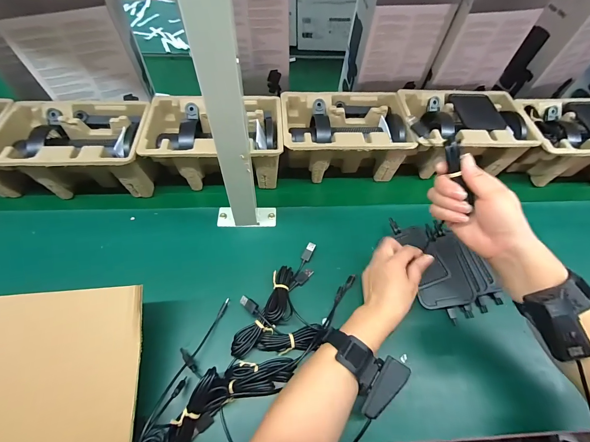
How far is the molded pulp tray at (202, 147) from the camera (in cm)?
52.3
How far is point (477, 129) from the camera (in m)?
0.509
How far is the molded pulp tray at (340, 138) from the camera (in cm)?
54.8
